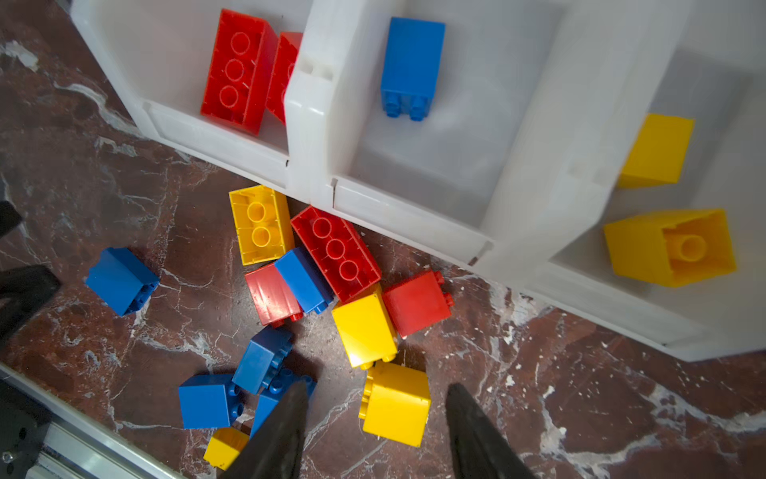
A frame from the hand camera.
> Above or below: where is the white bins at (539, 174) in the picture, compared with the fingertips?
above
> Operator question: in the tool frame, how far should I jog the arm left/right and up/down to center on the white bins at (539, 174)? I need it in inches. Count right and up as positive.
(+3.2, +2.2)
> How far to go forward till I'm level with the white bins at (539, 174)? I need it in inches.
2.7
